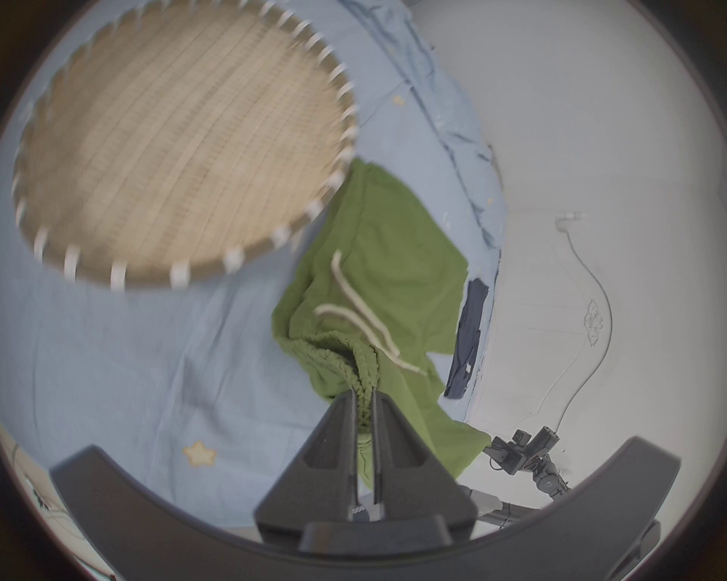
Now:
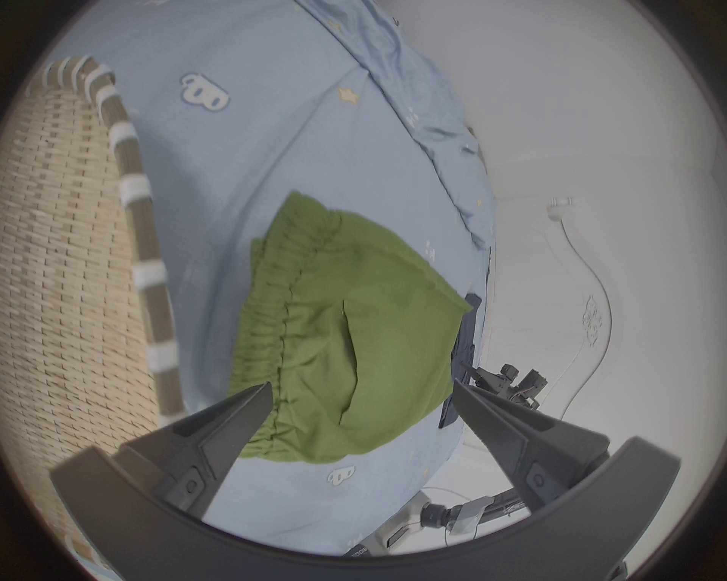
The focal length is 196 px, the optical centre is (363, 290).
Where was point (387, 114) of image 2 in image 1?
[421, 118]
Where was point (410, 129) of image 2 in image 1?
[437, 132]
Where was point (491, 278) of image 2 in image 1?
[499, 280]
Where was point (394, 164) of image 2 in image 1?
[424, 151]
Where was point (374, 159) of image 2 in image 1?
[411, 143]
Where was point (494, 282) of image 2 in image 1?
[502, 284]
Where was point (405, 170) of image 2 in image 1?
[431, 158]
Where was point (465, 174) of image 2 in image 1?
[479, 174]
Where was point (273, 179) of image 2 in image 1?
[358, 132]
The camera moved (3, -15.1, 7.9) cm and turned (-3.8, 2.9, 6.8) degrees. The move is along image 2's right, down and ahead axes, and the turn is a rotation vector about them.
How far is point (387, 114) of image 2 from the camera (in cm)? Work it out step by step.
In image 1: (421, 118)
Lens distortion: too large to triangulate
Depth by eye ≈ 27.1 cm
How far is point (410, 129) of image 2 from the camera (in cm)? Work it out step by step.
In image 1: (437, 132)
Lens distortion: too large to triangulate
Depth by eye ≈ 31.8 cm
